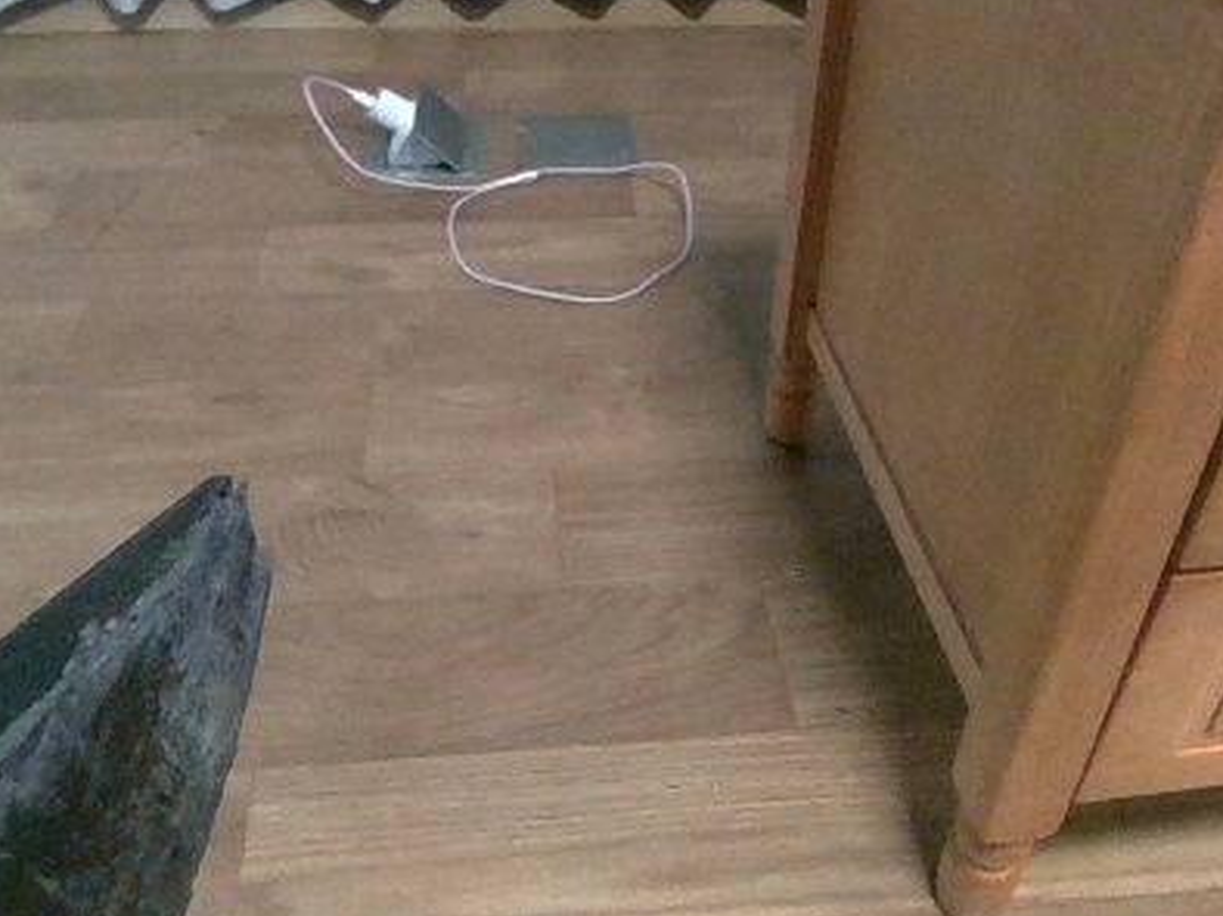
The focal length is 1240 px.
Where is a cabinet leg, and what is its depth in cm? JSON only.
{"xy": [979, 874], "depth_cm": 60.1}
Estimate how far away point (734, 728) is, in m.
0.734
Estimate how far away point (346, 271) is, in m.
1.148
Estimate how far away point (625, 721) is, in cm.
73.7
